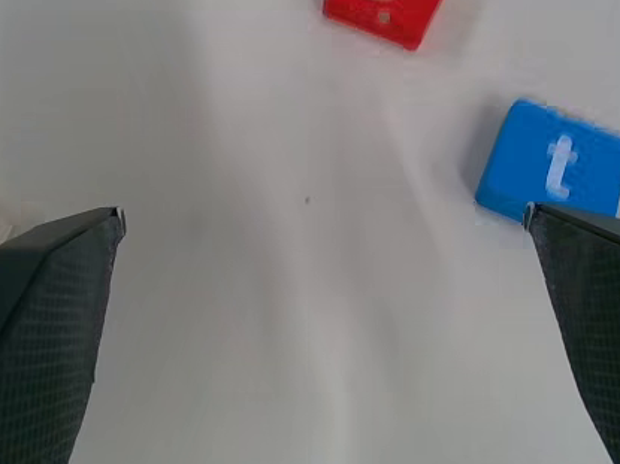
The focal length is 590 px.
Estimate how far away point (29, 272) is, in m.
0.071
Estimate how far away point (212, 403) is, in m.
0.136
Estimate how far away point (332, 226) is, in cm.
15.8
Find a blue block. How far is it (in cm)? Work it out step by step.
Position in the image: (558, 158)
Opposite edges: (494, 149), (618, 196)
Apparent size = sqrt((618 - 494)^2 + (196 - 149)^2) = 133 px
Real size ≈ 3.2 cm
Distance from the camera = focal length * real size / apparent size = 590 * 3.2 / 133 = 14.2 cm
